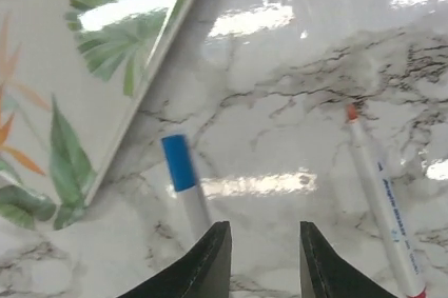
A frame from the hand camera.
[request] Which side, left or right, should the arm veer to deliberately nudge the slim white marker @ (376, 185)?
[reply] right
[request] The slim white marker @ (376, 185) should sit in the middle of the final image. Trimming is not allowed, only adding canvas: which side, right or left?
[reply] right
